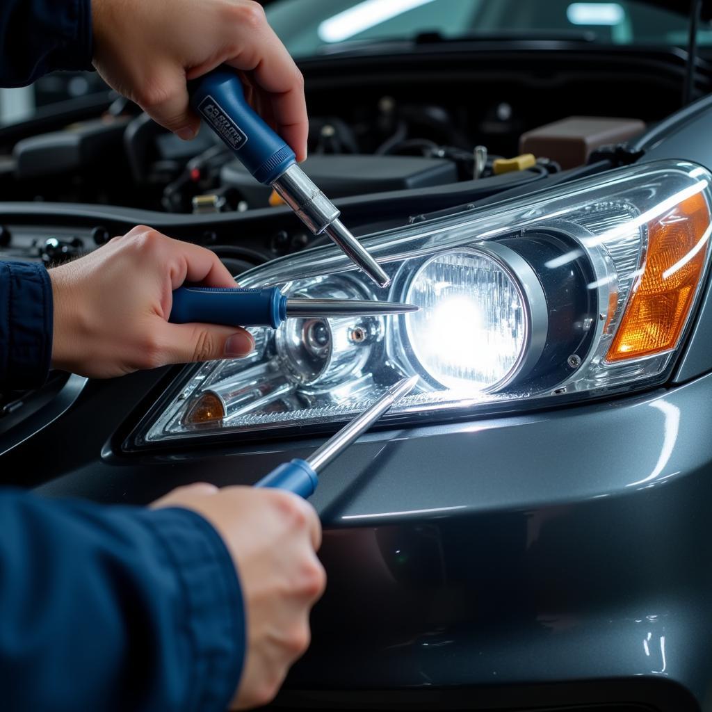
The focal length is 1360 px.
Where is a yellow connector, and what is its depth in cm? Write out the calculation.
Location: (513, 164)
Endpoints: (492, 168), (535, 158)
Apparent size = √((535 − 492)² + (168 − 158)²) = 44 px
Real size ≈ 4.3 cm
Depth = focal length × real size ÷ apparent size = 1360 × 4.3 ÷ 44 = 132.9 cm
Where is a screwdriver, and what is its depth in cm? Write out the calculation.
Location: (266, 306)
Endpoints: (172, 306), (418, 308)
Apparent size = √((418 − 172)² + (308 − 306)²) = 246 px
Real size ≈ 18.7 cm
Depth = focal length × real size ÷ apparent size = 1360 × 18.7 ÷ 246 = 103.4 cm
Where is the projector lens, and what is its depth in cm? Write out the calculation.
Location: (468, 320)
Endpoints: (455, 252), (480, 390)
Apparent size = √((480 − 455)² + (390 − 252)²) = 140 px
Real size ≈ 11.1 cm
Depth = focal length × real size ÷ apparent size = 1360 × 11.1 ÷ 140 = 107.8 cm
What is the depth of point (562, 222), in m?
1.081
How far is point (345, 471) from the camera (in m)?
1.018
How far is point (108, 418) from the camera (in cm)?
111.4
